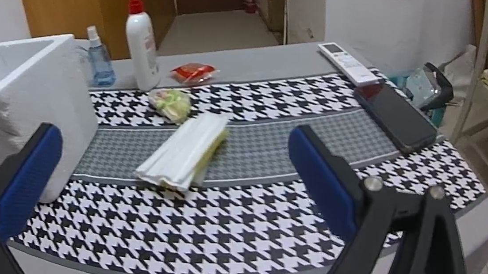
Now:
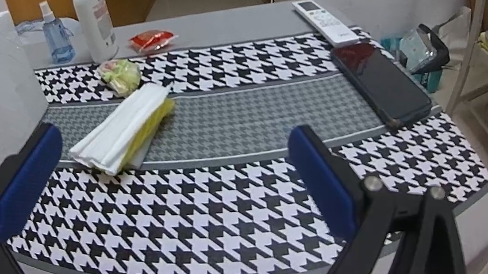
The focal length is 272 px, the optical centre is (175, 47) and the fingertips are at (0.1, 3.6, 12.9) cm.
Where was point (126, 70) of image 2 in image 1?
[179, 99]
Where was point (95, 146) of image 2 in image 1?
[163, 166]
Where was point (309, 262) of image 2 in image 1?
[325, 259]
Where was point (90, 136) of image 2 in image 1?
[154, 158]
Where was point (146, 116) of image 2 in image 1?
[209, 142]
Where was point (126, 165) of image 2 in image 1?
[191, 183]
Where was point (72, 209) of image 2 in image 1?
[140, 223]
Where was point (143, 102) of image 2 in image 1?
[203, 130]
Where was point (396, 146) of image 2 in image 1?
[408, 167]
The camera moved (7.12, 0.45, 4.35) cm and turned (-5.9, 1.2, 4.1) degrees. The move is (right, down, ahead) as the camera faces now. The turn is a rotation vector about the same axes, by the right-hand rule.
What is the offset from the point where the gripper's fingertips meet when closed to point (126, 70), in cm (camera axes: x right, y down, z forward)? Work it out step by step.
Match in image 1: (179, 99)
Lens distortion: small
With the camera's turn undone = (179, 99) rotated by (5.9, -1.2, -4.1) degrees = (176, 70)
Parallax in x = 176 - 126 = 50 px
Pixels from centre = 176 - 175 = 1 px
Depth = (focal length * move right - pixels from centre * move ahead) / parallax = (272 * 7.12 - 1 * 4.35) / 50 = (1936.64 - 4.35) / 50 = 1932.29 / 50 = 38.6 cm
Right of the camera = (x - centre x) * depth / focal length = (126 - 175) * 38.6 / 272 = -7.0 cm
Down from the camera = (y - centre y) * depth / focal length = (70 - 47) * 38.6 / 272 = 3.3 cm
Offset = (right, down, depth) - fingertips = (-7.0, 3.3, 38.6) - (0.1, 3.6, 12.9) = (-7.1, -0.3, 25.7) cm
Would the fingertips close on that exact spot? no
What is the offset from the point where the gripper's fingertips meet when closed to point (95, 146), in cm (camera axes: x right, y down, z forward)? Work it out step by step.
Match in image 1: (163, 166)
Lens distortion: too large to triangulate
Depth ≈ 25.4 cm
Right of the camera ≈ -8.1 cm
Down from the camera ≈ 10.0 cm
Offset = (right, down, depth) - fingertips = (-8.1, 10.0, 25.4) - (0.1, 3.6, 12.9) = (-8.2, 6.4, 12.5) cm
Would the fingertips close on that exact spot? no
